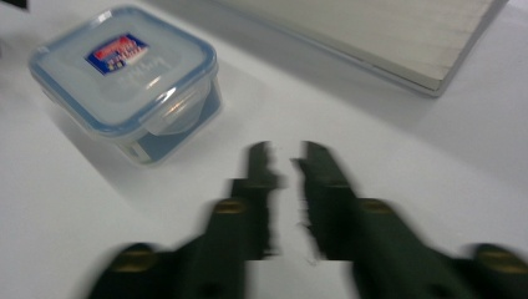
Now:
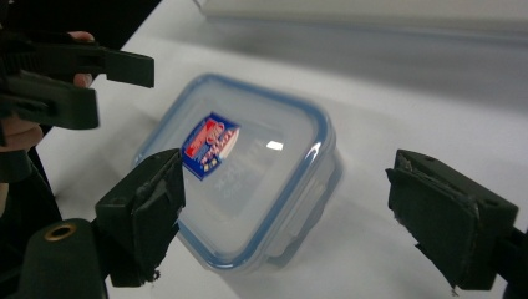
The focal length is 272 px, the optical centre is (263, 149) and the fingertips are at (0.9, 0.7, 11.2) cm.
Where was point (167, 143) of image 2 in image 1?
[77, 45]
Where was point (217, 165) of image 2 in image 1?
[121, 67]
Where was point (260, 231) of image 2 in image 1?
[143, 111]
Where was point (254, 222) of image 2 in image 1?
[140, 105]
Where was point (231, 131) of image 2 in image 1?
[140, 48]
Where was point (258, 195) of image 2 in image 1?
[149, 91]
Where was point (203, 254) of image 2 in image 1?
[89, 120]
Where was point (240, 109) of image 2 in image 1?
[153, 35]
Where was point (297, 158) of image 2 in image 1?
[185, 72]
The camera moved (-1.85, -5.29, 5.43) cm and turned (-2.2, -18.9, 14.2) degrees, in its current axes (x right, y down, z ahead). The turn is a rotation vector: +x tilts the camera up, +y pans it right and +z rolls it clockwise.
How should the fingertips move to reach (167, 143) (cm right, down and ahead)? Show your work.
Match in image 1: (77, 45)
Lens distortion: small
Without the rotation = (77, 45) rotated by (2.2, 18.9, -14.2) degrees = (169, 82)
Shift in y = 82 − 143 = -61 px
Pixels from centre = 82 − 149 = -67 px
Depth = (focal length × move down − pixels from centre × move ahead) ÷ shift = (272 × (-5.29) − (-67) × 5.43) ÷ (-61) = (-1438.88 − (-363.81)) ÷ (-61) = -1075.07 ÷ (-61) = 17.6 cm
Right of the camera = (x − centre x) × depth ÷ focal length = (167 − 263) × 17.6 ÷ 272 = -6.2 cm
Down from the camera = (y − centre y) × depth ÷ focal length = (143 − 149) × 17.6 ÷ 272 = -0.4 cm
From the fingertips = (right, down, depth) − fingertips = (-6.2, -0.4, 17.6) − (0.9, 0.7, 11.2) = (-7.1, -1.1, 6.4) cm
Is that point where the fingertips would close? no
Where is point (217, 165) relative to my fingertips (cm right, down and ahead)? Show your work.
Match in image 1: (121, 67)
Lens distortion: small
Without the rotation = (121, 67) rotated by (2.2, 18.9, -14.2) degrees = (205, 89)
Shift in y = 89 − 165 = -76 px
Pixels from centre = 89 − 149 = -60 px
Depth = (focal length × move down − pixels from centre × move ahead) ÷ shift = (272 × (-5.29) − (-60) × 5.43) ÷ (-76) = (-1438.88 − (-325.8)) ÷ (-76) = -1113.08 ÷ (-76) = 14.6 cm
Right of the camera = (x − centre x) × depth ÷ focal length = (217 − 263) × 14.6 ÷ 272 = -2.5 cm
Down from the camera = (y − centre y) × depth ÷ focal length = (165 − 149) × 14.6 ÷ 272 = 0.9 cm
From the fingertips = (right, down, depth) − fingertips = (-2.5, 0.9, 14.6) − (0.9, 0.7, 11.2) = (-3.4, 0.2, 3.4) cm
Is that point where the fingertips would close? no
